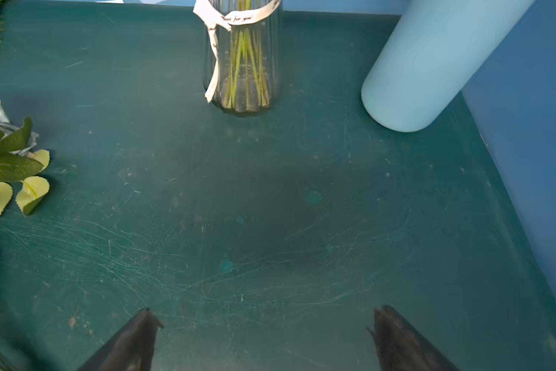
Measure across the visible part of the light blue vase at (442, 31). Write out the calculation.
Real size ≈ 9.2 cm
Opposite edges: (409, 4), (482, 64)
Apparent size = √((482 − 409)² + (64 − 4)²) = 94 px
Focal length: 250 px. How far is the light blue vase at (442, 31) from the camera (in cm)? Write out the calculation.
Depth = focal length × real size / apparent size = 250 × 9.2 / 94 = 24.5 cm
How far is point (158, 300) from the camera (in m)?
0.23
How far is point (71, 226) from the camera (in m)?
0.26
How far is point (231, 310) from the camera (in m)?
0.23
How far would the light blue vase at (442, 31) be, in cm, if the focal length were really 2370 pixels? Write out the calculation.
Depth = focal length × real size / apparent size = 2370 × 9.2 / 94 = 232.0 cm
